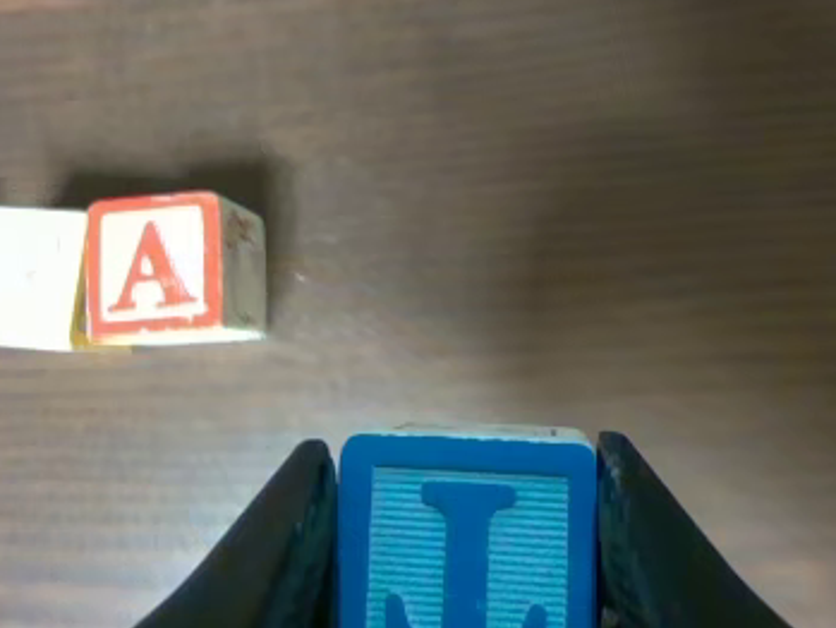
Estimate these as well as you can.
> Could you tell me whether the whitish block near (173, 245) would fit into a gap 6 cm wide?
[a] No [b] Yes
b
